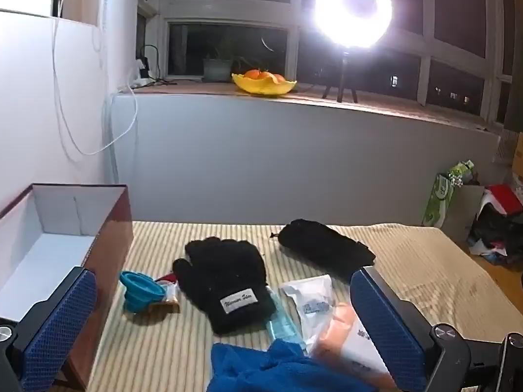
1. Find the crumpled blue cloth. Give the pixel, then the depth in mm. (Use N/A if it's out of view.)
279,387, 218 mm
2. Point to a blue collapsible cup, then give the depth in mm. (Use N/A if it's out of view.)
139,291, 327 mm
